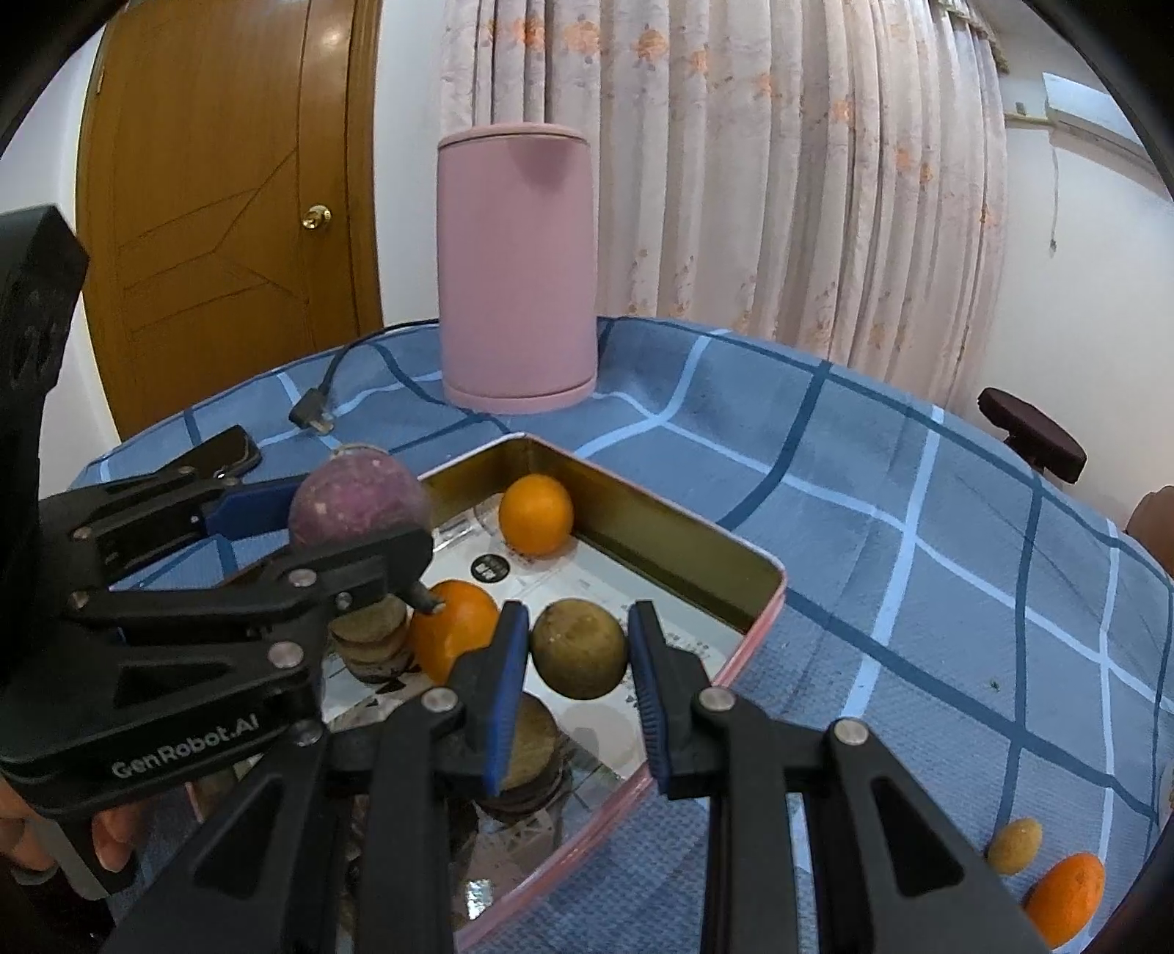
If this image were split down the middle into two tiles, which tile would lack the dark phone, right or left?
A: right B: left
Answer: A: right
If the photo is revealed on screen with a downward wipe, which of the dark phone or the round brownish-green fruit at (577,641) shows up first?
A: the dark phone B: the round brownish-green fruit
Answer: A: the dark phone
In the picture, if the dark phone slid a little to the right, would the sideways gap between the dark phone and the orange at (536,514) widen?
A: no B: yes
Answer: A: no
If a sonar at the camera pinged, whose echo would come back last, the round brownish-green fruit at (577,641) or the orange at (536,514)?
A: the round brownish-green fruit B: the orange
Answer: B: the orange
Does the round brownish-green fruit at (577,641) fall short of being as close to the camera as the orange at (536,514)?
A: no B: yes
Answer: A: no
